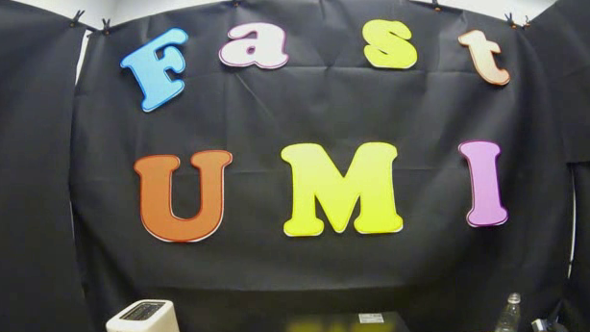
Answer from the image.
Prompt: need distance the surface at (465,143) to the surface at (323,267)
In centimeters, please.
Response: They're about 58.4 centimeters apart.

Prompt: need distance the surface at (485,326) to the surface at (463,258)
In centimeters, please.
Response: They're about 28.0 centimeters apart.

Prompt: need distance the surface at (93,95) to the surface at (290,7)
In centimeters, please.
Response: They're about 74.9 centimeters apart.

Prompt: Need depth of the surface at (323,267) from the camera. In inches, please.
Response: It's roughly 29.4 inches from the lens.

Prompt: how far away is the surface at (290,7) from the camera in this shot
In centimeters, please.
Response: 95.8 centimeters, roughly.

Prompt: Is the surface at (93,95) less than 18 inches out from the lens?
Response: no

